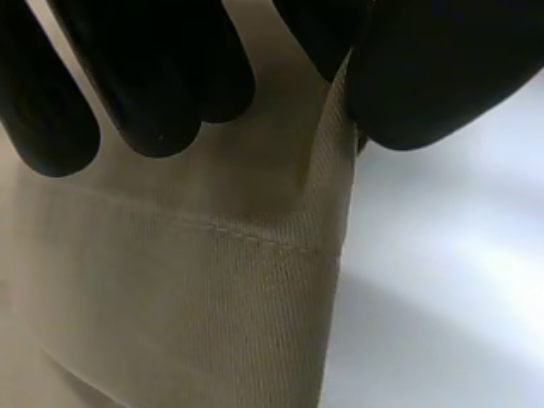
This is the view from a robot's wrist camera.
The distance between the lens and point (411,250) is 0.234 metres.
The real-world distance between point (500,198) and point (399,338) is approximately 0.060 metres.
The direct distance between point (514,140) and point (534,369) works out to 0.080 metres.
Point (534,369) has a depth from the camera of 0.209 metres.
